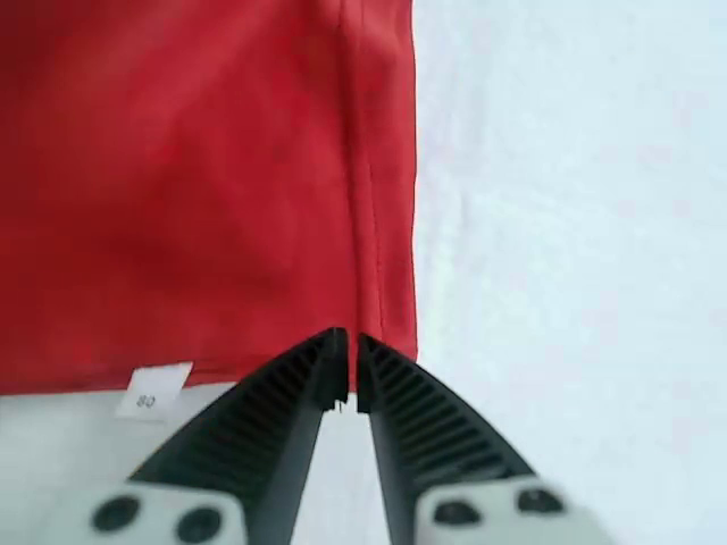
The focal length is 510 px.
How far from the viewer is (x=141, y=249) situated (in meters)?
0.160

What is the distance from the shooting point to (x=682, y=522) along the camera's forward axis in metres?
0.199

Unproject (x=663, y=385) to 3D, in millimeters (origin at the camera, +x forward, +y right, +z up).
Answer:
(198, 111, -43)

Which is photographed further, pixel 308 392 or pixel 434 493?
pixel 308 392

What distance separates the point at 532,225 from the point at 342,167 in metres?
0.073

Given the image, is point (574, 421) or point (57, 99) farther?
point (574, 421)

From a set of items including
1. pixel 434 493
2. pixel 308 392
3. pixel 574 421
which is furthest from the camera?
pixel 574 421

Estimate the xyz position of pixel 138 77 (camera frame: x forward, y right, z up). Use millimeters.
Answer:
(160, -74, 61)

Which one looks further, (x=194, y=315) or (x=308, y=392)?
(x=194, y=315)

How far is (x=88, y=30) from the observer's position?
158 millimetres

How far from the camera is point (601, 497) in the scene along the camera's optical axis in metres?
0.193

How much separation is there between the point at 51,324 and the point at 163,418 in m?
0.044

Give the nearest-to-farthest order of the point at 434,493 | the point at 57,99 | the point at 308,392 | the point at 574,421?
1. the point at 434,493
2. the point at 308,392
3. the point at 57,99
4. the point at 574,421

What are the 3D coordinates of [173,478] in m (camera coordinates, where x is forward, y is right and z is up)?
(0.080, -0.031, -0.032)

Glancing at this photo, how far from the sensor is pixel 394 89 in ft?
0.583

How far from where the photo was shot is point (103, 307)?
0.160 metres

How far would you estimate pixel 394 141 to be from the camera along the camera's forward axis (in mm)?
178

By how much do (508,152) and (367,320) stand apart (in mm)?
80

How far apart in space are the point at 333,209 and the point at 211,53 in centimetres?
6.3

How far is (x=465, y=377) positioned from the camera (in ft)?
0.602

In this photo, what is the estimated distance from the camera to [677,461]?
0.653 feet

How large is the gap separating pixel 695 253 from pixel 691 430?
6.9cm

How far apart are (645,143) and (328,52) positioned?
0.125 metres
